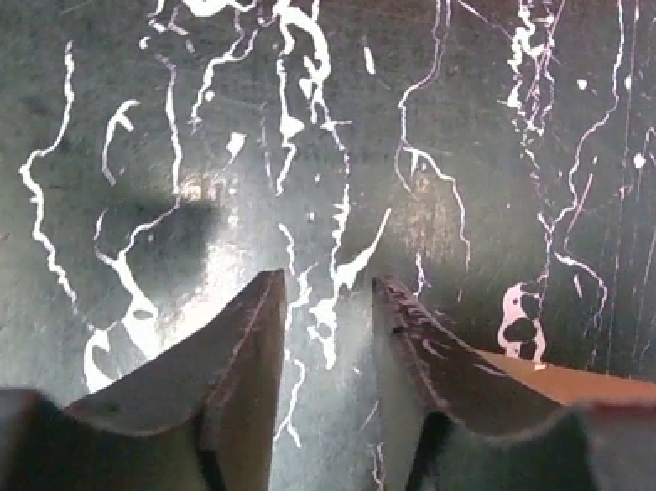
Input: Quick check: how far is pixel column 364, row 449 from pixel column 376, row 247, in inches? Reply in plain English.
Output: The distance of pixel column 364, row 449 from pixel column 376, row 247 is about 3.2 in.
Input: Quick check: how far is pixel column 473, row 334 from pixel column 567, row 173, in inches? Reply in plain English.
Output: The distance of pixel column 473, row 334 from pixel column 567, row 173 is about 3.2 in.
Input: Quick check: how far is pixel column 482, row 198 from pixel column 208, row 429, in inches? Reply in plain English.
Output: The distance of pixel column 482, row 198 from pixel column 208, row 429 is about 8.5 in.
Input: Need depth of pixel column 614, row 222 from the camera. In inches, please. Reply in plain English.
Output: The camera sees pixel column 614, row 222 at a depth of 11.6 in.
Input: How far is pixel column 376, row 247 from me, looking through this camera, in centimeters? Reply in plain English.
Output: Relative to the camera, pixel column 376, row 247 sits at a depth of 25.2 cm.
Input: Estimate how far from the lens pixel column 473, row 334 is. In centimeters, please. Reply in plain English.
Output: The camera sees pixel column 473, row 334 at a depth of 27.5 cm.
